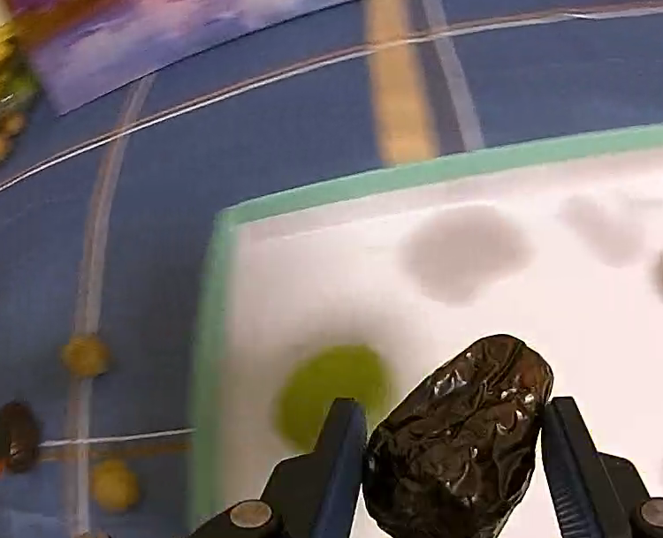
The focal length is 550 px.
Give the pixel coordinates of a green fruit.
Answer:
(332, 385)

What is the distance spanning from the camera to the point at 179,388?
261mm

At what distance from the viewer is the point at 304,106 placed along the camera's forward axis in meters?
0.32

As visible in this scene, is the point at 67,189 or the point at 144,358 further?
the point at 67,189

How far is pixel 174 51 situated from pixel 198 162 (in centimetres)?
13.7

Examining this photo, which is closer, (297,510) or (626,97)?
(297,510)

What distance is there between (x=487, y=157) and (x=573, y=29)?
13.6cm

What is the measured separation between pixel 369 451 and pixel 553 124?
0.21 m

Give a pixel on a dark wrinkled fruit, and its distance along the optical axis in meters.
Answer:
(459, 452), 0.103 meters

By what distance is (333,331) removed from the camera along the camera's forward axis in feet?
0.80

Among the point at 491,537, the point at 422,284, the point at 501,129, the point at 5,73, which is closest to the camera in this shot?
the point at 491,537

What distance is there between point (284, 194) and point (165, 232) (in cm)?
9.5

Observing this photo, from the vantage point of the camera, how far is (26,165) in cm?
42.2

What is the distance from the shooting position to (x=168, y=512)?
232mm

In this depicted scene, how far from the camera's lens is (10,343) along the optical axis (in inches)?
12.73

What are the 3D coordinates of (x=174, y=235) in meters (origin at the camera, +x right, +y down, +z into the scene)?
(-0.092, -0.019, 0.307)

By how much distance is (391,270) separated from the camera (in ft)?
0.81

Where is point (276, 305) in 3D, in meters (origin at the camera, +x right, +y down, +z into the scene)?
(-0.027, 0.017, 0.261)

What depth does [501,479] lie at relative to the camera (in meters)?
0.10
